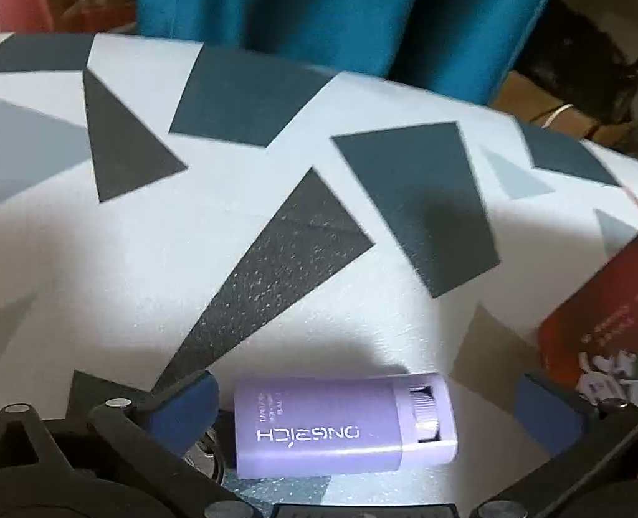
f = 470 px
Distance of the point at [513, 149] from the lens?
The camera is 0.34m from the point at [513, 149].

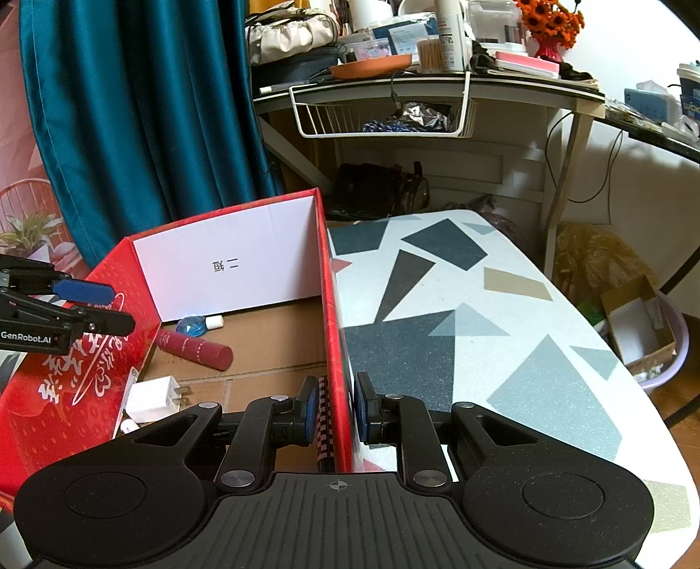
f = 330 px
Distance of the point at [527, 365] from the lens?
The camera is 0.26m from the point at [527, 365].

